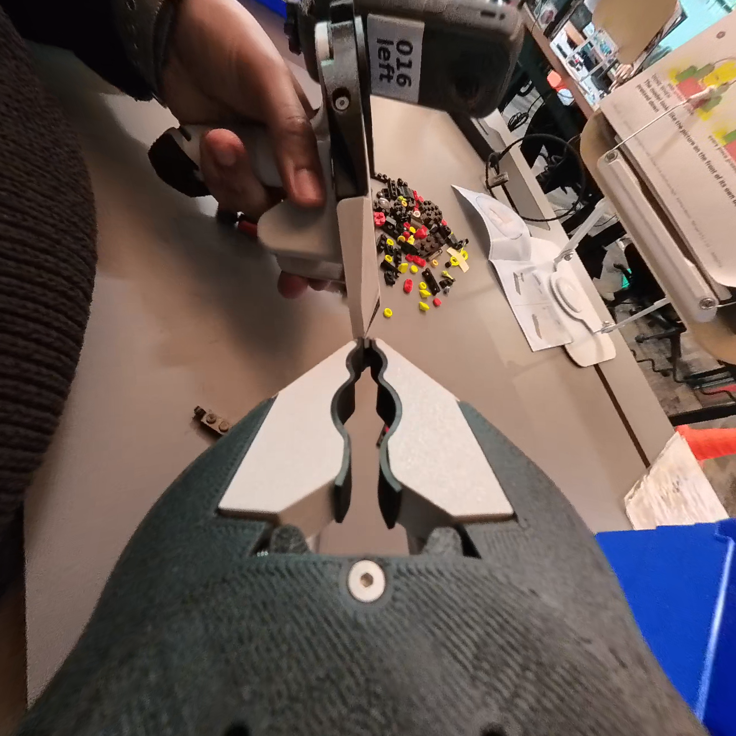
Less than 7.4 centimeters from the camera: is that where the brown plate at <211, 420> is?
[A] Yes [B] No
[B]

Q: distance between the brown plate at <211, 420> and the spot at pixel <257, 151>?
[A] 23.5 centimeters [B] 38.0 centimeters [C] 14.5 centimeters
[C]

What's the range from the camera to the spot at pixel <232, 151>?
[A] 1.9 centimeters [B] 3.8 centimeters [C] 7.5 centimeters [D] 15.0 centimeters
[D]

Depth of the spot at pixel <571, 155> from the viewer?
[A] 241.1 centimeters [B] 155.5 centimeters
[B]

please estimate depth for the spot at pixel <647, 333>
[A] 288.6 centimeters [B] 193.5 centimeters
[A]

